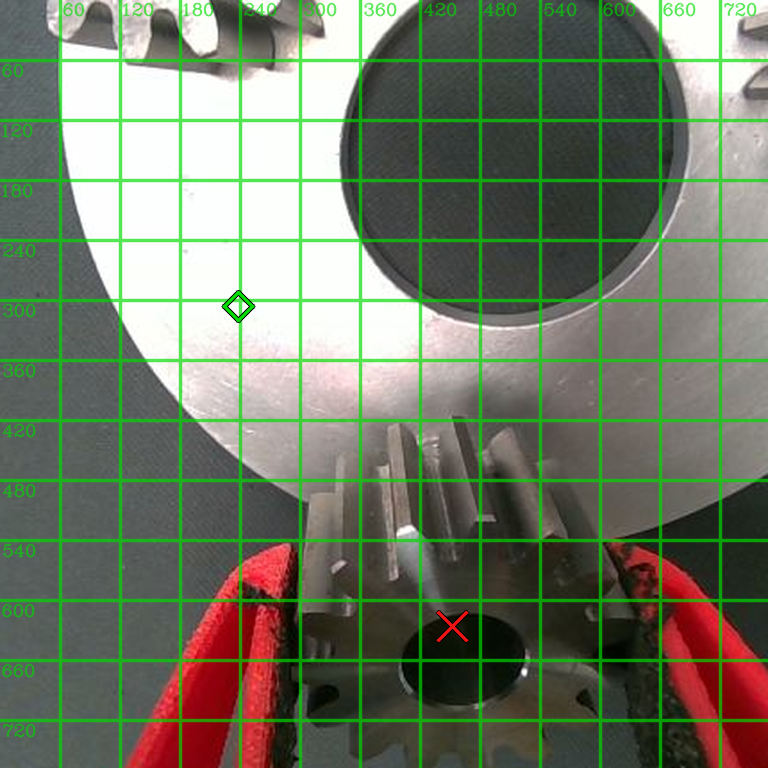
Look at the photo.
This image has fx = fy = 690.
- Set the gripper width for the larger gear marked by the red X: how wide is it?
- about 1.5 inches
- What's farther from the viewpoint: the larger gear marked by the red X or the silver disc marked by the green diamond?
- the silver disc
